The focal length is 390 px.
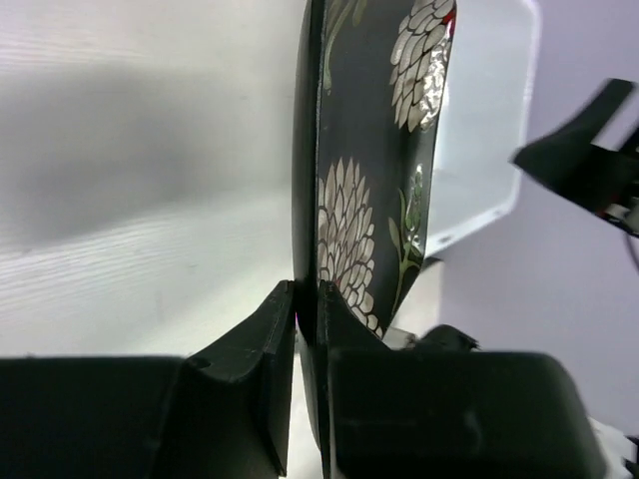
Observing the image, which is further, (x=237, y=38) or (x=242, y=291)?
(x=242, y=291)

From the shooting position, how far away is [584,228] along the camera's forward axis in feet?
2.183

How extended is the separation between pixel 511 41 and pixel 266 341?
712 mm

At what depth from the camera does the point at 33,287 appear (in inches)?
10.29

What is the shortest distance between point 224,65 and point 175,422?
367mm

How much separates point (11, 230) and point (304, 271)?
0.230m

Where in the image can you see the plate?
(369,180)

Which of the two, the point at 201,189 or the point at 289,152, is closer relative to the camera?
the point at 201,189

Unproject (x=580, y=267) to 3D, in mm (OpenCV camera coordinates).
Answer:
(457, 42, 683)

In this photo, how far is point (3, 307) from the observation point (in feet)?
0.821

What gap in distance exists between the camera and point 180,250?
1.135 feet

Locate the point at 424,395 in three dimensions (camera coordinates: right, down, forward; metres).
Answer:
(0.009, 0.013, 0.033)

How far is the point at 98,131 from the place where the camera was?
0.907 feet

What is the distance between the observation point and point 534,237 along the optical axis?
0.717 m

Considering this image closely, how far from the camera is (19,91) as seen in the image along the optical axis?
0.781 ft

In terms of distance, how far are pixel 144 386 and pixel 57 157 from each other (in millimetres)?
288

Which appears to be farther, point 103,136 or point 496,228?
point 496,228

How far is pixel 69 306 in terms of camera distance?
0.925ft
